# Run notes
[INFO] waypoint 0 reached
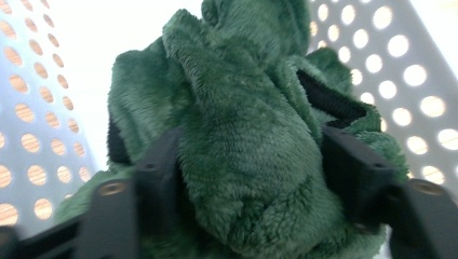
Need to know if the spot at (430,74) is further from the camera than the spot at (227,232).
yes
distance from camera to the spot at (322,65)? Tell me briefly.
Looks like 4.4 in.
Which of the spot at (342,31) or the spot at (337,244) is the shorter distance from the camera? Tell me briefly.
Looks like the spot at (337,244).
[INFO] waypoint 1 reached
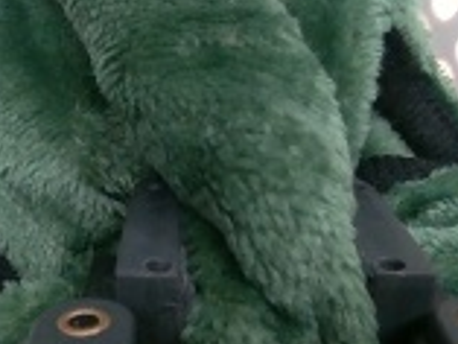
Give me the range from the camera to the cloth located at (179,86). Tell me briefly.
That's 3.4 in.
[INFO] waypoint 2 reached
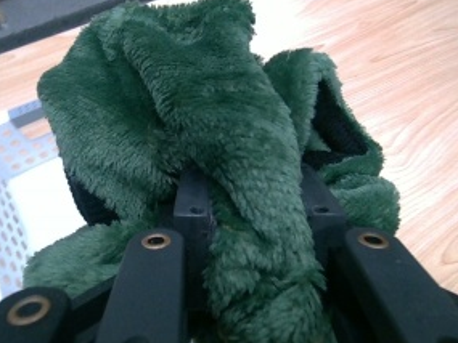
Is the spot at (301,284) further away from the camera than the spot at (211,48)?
no
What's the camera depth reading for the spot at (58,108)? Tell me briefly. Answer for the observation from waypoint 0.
That's 4.8 in.
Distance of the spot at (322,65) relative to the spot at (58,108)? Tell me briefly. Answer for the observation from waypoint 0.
It's about 5.4 in.
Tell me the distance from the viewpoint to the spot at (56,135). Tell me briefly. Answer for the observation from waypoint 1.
Somewhere near 3.8 in.
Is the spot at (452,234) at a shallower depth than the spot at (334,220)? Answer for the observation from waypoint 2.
no
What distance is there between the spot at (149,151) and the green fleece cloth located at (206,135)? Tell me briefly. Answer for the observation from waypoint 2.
It comes to 0.7 in.
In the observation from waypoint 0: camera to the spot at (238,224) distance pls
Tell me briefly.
Approximately 2.5 in.
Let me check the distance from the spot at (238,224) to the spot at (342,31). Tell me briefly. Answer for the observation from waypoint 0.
I get 4.5 in.
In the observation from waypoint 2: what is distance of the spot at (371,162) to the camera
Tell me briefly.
Roughly 4.5 in from the viewpoint.
